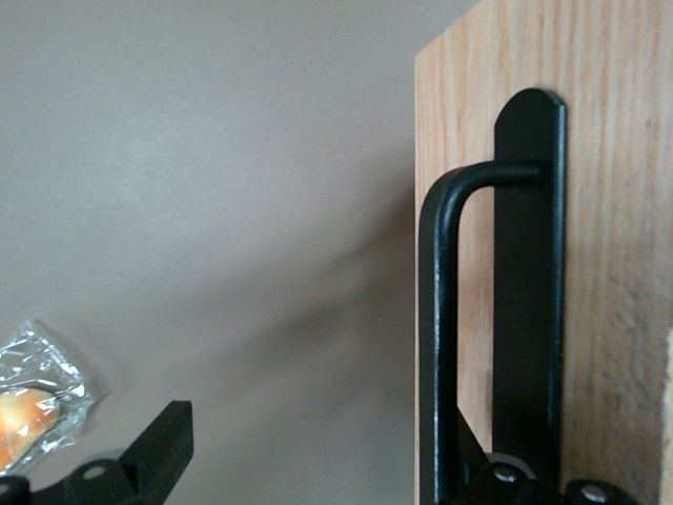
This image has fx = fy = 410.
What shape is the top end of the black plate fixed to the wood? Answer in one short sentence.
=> The top end of the plate is rounded.
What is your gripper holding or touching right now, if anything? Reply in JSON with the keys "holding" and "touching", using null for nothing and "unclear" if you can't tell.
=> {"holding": null, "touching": "unclear"}
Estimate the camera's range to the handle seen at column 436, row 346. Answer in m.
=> 0.110 meters
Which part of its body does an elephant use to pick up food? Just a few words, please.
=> Its trunk
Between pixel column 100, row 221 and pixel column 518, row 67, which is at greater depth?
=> Pixel column 100, row 221
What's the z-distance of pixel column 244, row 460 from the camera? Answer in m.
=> 0.356 meters
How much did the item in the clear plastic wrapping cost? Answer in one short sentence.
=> I can't tell its price from the photo.
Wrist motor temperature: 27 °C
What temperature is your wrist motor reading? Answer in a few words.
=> 27 °C
